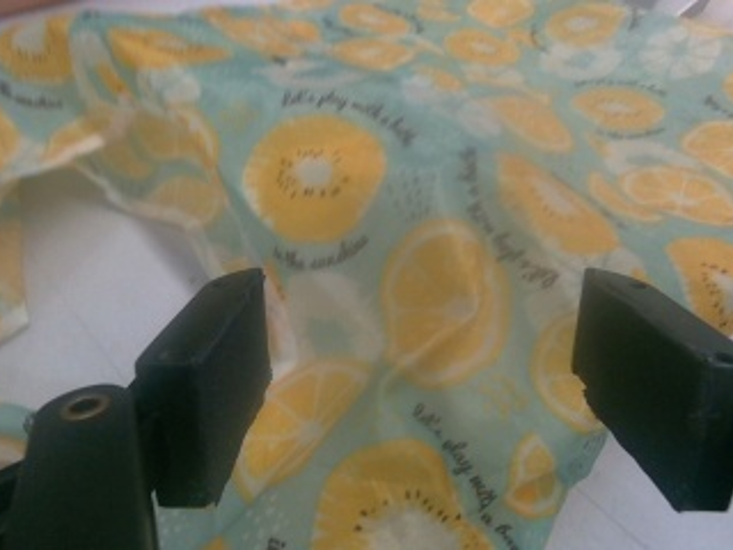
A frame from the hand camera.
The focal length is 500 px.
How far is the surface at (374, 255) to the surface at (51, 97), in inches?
The distance is about 7.1 inches.
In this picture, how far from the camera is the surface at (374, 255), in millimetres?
That's 159 millimetres.
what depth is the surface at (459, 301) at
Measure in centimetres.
The camera is 14.9 centimetres from the surface at (459, 301).
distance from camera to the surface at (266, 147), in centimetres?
Its depth is about 17.5 centimetres.
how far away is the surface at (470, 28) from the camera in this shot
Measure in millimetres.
331 millimetres or so.
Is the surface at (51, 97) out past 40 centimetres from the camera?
no
